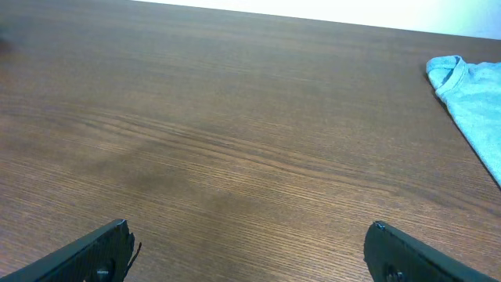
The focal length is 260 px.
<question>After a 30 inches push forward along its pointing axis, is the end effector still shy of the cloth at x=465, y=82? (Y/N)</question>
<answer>N.</answer>
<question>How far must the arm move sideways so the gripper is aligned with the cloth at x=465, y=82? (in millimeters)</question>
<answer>319 to the right</answer>
